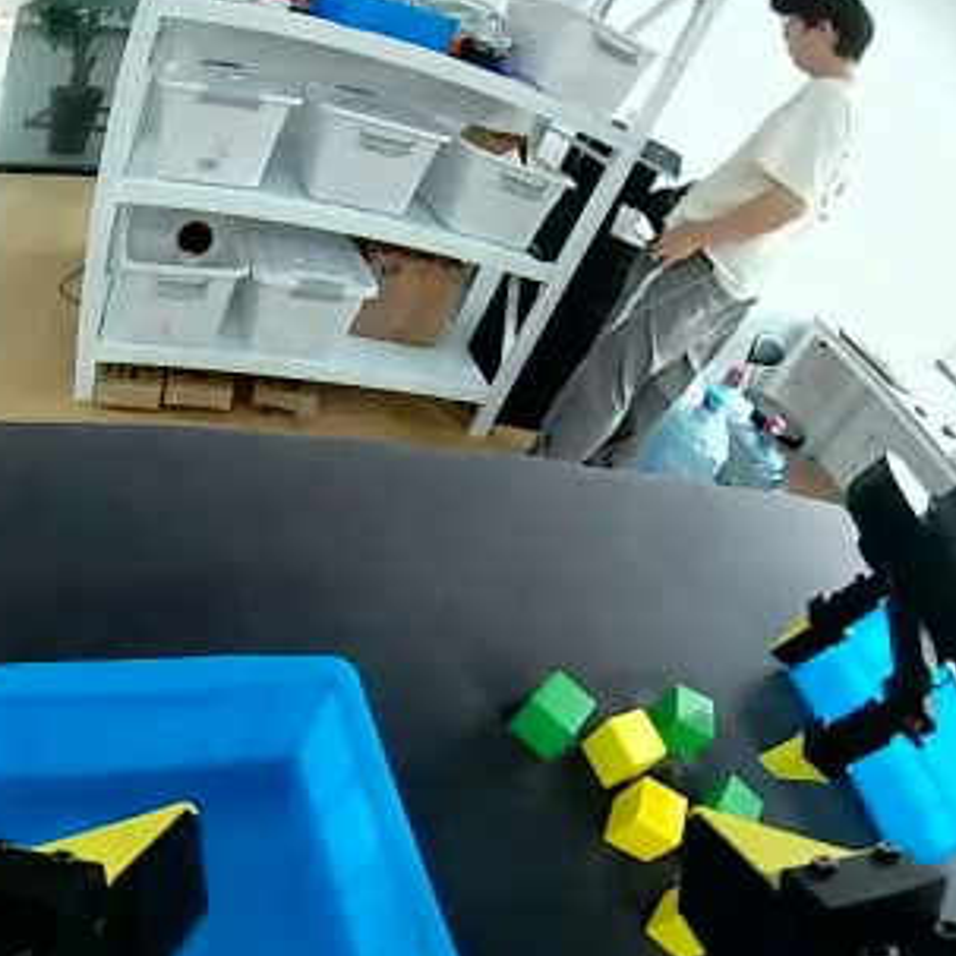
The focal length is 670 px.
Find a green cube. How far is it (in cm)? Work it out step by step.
Location: (553, 717)
Endpoints: (526, 744), (582, 688)
Apparent size = sqrt((582 - 526)**2 + (744 - 688)**2) = 79 px
Actual size ~ 4.3 cm
Distance from the camera = focal length * actual size / apparent size = 670 * 4.3 / 79 = 36.5 cm
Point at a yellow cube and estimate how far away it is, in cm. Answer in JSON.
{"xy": [645, 828], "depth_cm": 30.8}
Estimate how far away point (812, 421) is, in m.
2.94
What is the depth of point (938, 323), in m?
2.64
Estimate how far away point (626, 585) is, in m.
0.48
